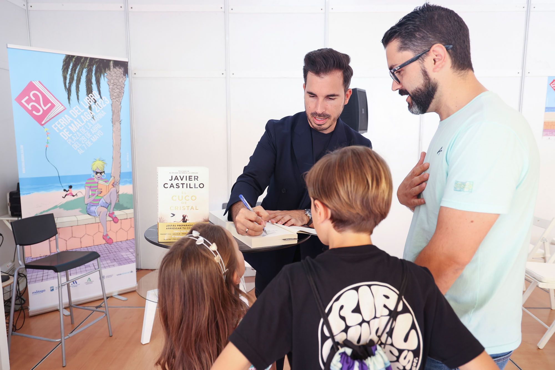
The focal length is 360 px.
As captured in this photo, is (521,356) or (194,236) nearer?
(194,236)

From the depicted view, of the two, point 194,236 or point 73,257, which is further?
point 73,257

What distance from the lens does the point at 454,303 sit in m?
1.04

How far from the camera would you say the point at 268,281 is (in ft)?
6.15

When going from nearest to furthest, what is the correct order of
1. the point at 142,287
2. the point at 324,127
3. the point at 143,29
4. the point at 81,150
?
the point at 324,127
the point at 142,287
the point at 81,150
the point at 143,29

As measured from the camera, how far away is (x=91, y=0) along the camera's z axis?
13.4ft

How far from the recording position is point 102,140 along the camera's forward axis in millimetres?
3549

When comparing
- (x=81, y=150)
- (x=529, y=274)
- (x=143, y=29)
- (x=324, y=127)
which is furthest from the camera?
(x=143, y=29)

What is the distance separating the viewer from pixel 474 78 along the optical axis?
1058 mm

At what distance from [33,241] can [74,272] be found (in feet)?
1.93

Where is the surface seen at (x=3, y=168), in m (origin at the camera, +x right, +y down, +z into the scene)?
(-2.71, -0.17, 3.57)

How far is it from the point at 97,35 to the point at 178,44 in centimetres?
91

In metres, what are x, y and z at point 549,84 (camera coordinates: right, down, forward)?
(3.18, -1.18, 4.24)

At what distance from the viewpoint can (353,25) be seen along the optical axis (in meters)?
4.22

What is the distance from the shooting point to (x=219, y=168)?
4359 mm

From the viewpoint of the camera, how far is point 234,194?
1.69 meters

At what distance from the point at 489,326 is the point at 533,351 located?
2.47 m

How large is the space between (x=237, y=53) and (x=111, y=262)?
266 centimetres

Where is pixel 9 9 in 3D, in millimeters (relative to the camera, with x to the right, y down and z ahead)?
(-2796, -1832, 3783)

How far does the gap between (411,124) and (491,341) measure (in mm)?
3706

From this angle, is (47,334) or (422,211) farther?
(47,334)

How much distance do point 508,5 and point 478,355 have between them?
4.67 meters

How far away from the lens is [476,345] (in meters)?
0.82
